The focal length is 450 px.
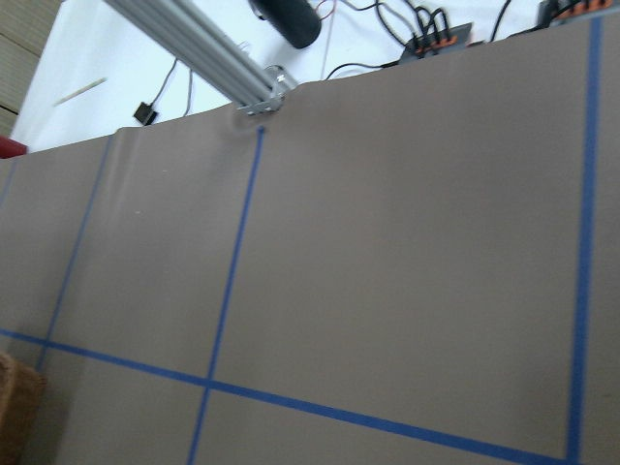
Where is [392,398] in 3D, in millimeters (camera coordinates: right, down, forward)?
(74, 151, 403)

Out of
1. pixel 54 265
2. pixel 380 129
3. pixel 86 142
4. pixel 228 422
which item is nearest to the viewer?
pixel 228 422

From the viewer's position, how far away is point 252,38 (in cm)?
79.1

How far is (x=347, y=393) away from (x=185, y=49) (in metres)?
0.401

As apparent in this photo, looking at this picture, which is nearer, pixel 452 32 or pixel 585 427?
pixel 585 427

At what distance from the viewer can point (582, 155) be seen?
40.6 centimetres

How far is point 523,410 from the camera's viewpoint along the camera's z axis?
14.21 inches

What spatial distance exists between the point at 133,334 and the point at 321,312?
0.802 ft

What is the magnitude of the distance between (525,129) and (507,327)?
0.194 meters

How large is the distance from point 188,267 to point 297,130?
0.702 ft

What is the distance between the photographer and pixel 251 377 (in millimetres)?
463

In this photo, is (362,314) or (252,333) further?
(252,333)

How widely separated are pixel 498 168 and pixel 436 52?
23.6 cm

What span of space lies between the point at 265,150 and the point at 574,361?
0.391 m

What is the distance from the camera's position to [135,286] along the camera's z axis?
0.565m

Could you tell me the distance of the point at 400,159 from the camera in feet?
1.567

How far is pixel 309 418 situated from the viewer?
426 millimetres

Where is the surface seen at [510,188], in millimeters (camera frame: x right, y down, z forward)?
(189, -40, 423)

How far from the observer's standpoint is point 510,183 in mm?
425

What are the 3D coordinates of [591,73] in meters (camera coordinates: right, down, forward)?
(0.268, -0.151, 0.425)

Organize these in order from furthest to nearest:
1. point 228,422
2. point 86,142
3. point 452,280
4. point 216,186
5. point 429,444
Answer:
point 86,142 → point 216,186 → point 228,422 → point 452,280 → point 429,444

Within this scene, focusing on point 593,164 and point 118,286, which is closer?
point 593,164

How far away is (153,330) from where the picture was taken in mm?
531
